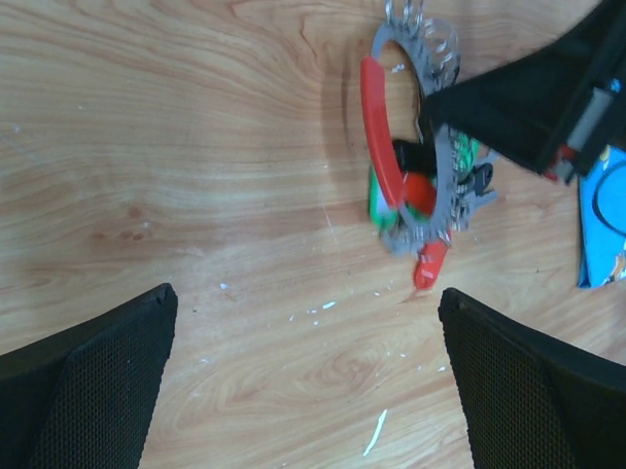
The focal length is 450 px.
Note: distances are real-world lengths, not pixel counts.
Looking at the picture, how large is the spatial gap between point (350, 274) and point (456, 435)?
0.609 feet

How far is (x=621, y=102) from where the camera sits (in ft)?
0.66

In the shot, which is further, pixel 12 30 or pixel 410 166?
pixel 410 166

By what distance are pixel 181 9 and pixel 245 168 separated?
0.258ft

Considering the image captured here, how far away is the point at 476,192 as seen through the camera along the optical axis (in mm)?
323

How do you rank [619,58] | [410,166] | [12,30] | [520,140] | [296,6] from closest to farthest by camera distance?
[12,30]
[619,58]
[296,6]
[520,140]
[410,166]

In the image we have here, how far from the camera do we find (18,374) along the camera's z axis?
72 millimetres

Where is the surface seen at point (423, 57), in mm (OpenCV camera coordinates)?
(70, -112, 282)

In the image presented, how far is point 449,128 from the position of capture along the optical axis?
282mm

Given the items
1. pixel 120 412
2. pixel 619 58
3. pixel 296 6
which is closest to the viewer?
pixel 120 412

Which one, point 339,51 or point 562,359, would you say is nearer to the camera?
point 562,359

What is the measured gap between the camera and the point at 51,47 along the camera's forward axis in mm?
177

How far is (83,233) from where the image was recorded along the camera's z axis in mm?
192

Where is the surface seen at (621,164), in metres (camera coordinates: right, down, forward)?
(0.296, -0.068, 0.426)

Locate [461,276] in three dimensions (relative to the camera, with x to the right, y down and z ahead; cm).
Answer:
(11.2, 3.2, 33.7)

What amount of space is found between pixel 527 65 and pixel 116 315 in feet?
0.78

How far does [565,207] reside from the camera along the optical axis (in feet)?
1.33

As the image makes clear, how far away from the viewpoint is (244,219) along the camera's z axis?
233 millimetres

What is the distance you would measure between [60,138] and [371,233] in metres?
0.18

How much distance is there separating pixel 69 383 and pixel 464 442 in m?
0.36

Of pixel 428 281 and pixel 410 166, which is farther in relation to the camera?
pixel 428 281

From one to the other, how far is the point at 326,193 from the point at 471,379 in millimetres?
159

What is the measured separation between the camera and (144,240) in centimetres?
20.7
